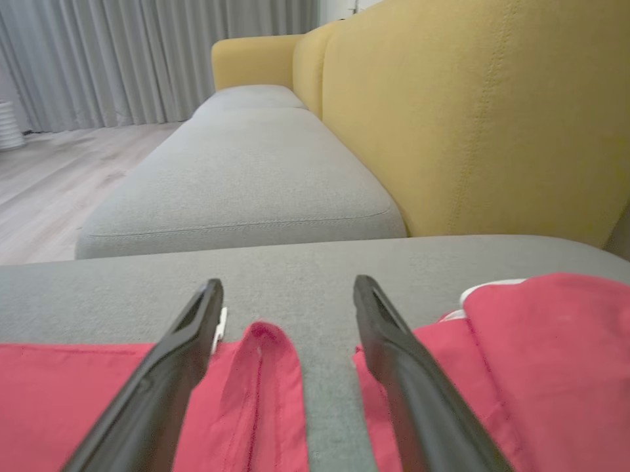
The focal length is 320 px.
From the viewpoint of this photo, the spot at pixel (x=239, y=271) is 12.0 inches away.
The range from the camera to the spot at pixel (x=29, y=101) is 115.3 inches.
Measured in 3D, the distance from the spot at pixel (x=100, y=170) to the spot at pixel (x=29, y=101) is 79.5 inches.
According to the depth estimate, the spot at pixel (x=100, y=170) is 74.1 inches from the camera.
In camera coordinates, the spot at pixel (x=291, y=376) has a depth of 7.2 inches.
